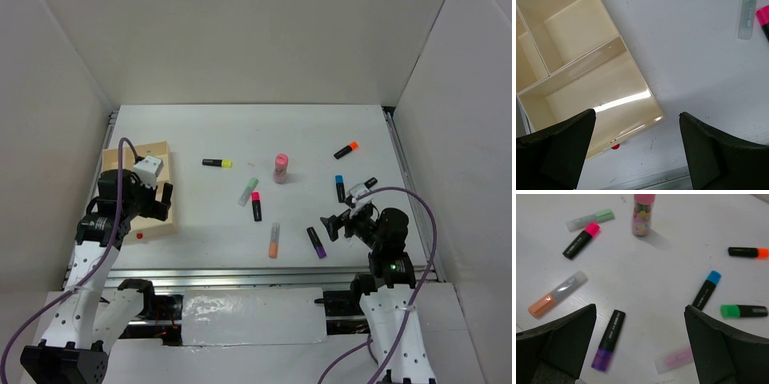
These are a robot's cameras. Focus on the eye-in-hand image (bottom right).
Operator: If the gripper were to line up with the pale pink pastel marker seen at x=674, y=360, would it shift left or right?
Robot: right
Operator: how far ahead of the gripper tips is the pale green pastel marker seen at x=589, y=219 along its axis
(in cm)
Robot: 28.5
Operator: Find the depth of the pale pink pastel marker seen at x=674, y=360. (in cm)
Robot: 28.1
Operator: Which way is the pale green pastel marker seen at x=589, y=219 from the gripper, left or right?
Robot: left
